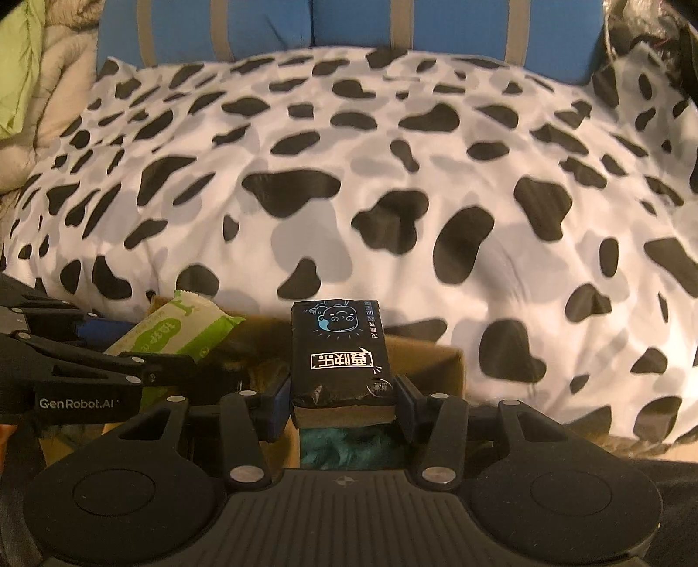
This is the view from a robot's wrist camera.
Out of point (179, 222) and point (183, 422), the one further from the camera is point (179, 222).
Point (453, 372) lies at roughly 20.6 cm from the camera.
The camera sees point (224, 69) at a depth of 55.5 cm.
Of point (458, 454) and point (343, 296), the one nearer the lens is point (458, 454).
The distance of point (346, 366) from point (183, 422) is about 7.5 cm.
